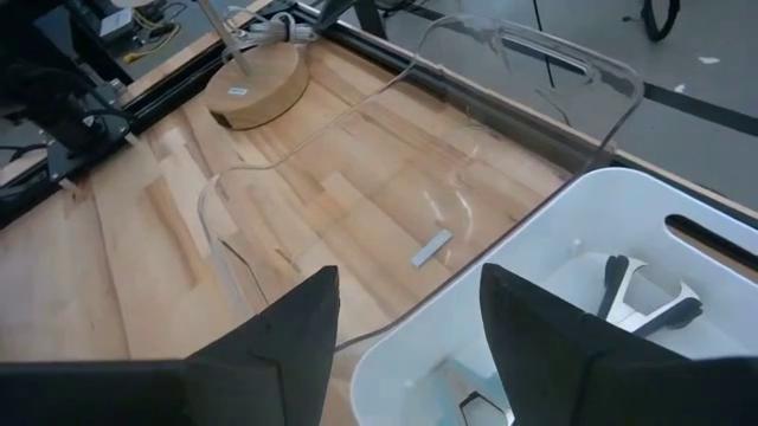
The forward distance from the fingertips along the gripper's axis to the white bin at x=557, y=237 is 12.1 centimeters.
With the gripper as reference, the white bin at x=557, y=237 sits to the right.
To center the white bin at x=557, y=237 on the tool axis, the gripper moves 10.1 centimeters right and 4.0 centimeters down.
